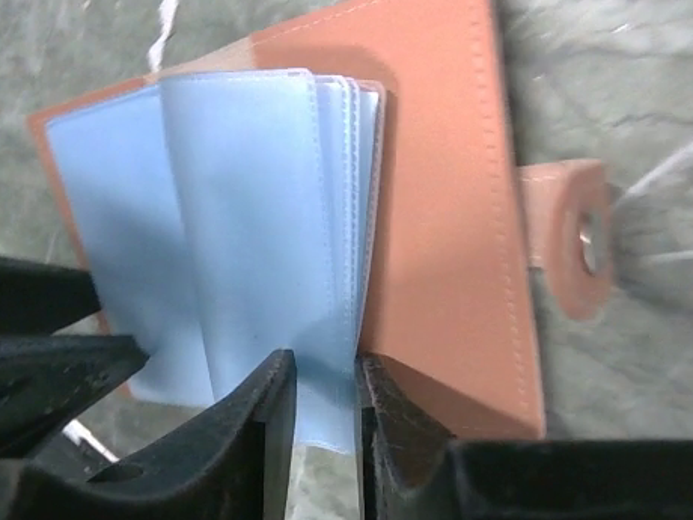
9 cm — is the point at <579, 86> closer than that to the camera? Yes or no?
No

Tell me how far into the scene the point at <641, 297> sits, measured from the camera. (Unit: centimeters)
12.4 cm

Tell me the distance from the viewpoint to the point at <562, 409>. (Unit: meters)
0.138 m

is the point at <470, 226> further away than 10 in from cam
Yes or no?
No

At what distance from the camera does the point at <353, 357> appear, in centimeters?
14.8 cm

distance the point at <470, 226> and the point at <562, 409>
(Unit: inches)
2.0 in

